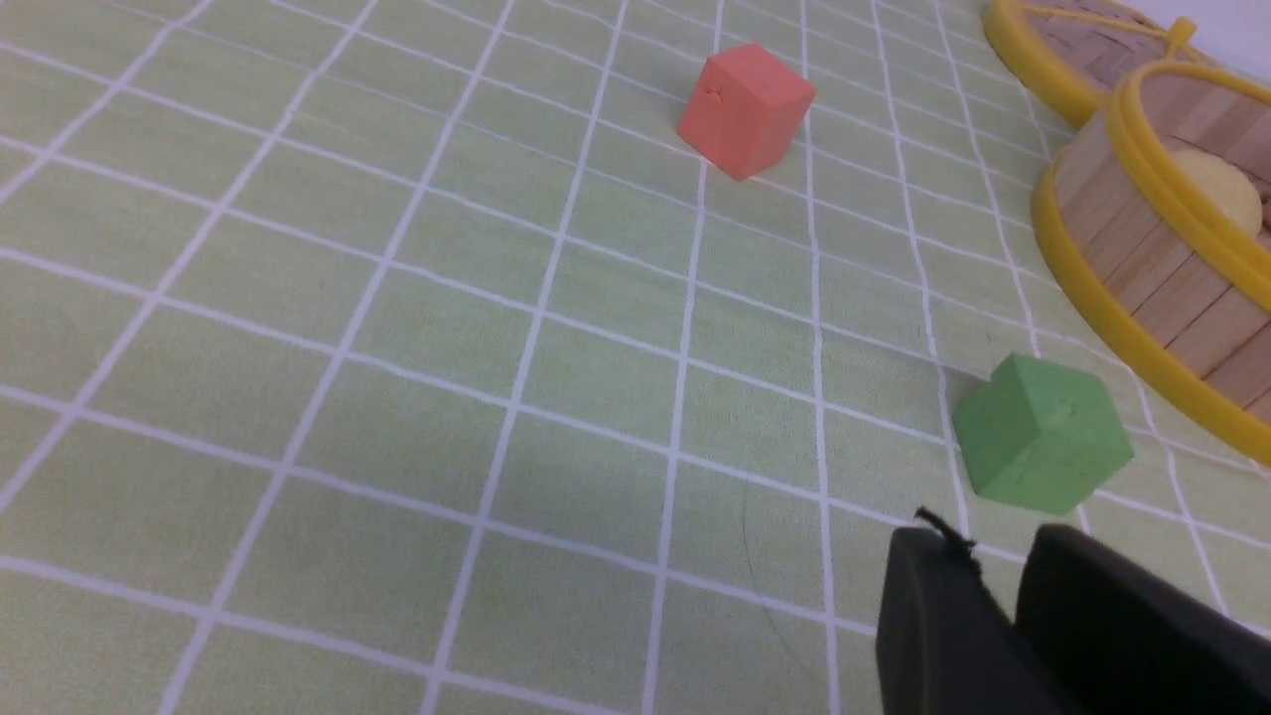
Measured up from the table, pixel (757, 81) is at 36 millimeters.
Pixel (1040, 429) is 32 millimeters above the table.
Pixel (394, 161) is 0 millimeters above the table.
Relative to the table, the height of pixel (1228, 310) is 42 millimeters.
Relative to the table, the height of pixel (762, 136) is 21 millimeters.
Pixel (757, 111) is 30 millimeters above the table.
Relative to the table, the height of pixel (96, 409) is 0 millimeters.
